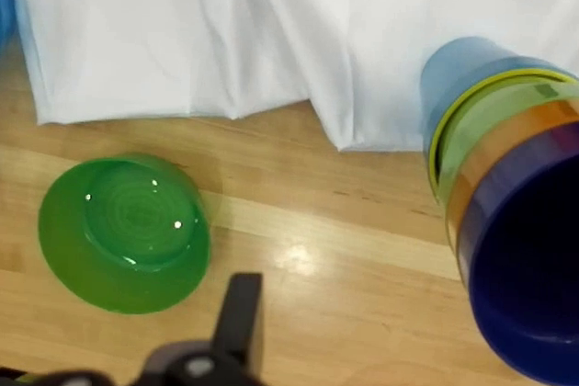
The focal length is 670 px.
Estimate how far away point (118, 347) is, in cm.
56.0
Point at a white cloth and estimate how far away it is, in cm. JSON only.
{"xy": [231, 8], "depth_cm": 41.9}
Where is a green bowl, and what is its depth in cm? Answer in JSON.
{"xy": [120, 220], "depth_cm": 50.7}
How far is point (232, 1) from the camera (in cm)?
41.8
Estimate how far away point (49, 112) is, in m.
0.462
